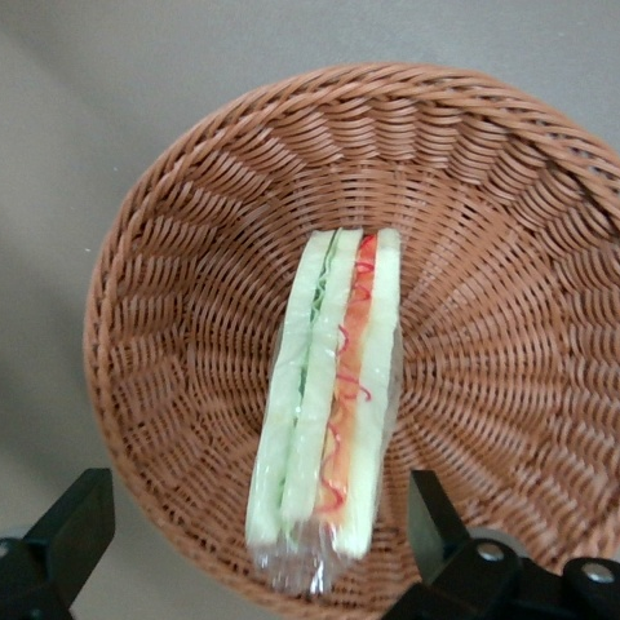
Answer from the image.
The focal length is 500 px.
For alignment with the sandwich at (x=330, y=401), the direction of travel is right.
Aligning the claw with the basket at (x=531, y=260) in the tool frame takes 13.2 centimeters right and 6.5 centimeters up.
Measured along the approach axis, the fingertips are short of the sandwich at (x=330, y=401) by 4.1 centimeters.
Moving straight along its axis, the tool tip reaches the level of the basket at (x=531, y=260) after 10.6 centimeters.
